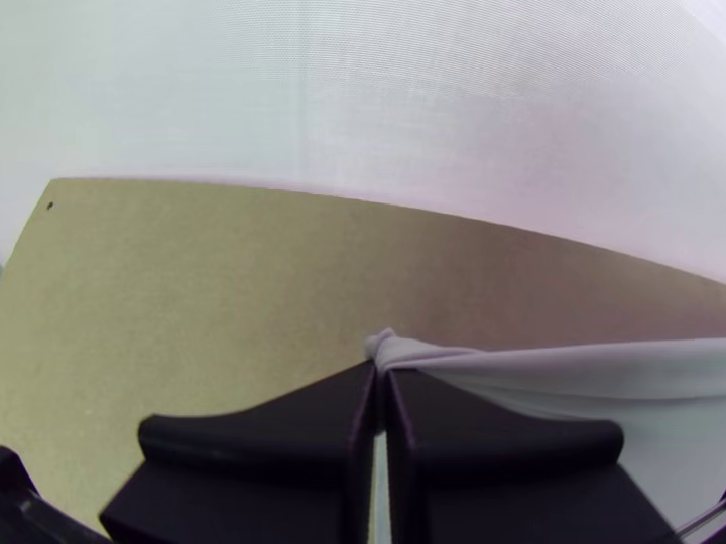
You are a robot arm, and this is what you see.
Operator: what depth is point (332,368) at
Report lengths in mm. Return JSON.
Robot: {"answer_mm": 150}
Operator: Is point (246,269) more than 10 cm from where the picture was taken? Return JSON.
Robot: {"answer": true}
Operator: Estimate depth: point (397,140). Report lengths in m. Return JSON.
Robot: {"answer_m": 0.187}
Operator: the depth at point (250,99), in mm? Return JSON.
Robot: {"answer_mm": 169}
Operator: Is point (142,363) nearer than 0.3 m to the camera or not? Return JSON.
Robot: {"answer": true}
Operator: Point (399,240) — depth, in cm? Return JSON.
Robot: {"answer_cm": 18.6}
